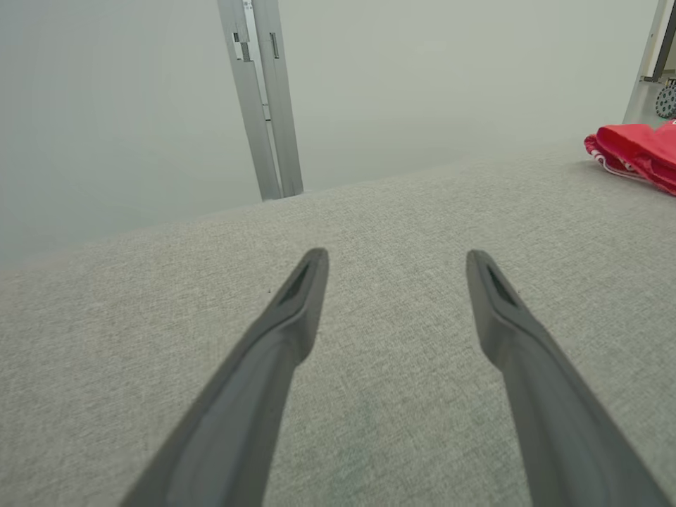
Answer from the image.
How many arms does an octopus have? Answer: Eight arms
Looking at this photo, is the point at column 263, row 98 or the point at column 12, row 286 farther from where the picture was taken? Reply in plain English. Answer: Seen from the camera, of the point at column 263, row 98 and the point at column 12, row 286 the further one is the point at column 263, row 98.
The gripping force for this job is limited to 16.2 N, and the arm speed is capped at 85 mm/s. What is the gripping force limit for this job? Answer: 16.2 N
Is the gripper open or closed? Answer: The gripper is open.
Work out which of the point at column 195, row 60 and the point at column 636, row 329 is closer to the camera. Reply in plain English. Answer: In this photo, of the point at column 195, row 60 and the point at column 636, row 329, the one closer to the camera is the point at column 636, row 329.
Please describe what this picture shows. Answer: The picture shows two dark gripper fingers above a broad, speckled grey surface, with a folded red cloth at the right edge and a pale wall or panel with a metal upright behind.
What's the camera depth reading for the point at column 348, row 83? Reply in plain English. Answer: Measured from the camera, the point at column 348, row 83 is 0.587 m away.
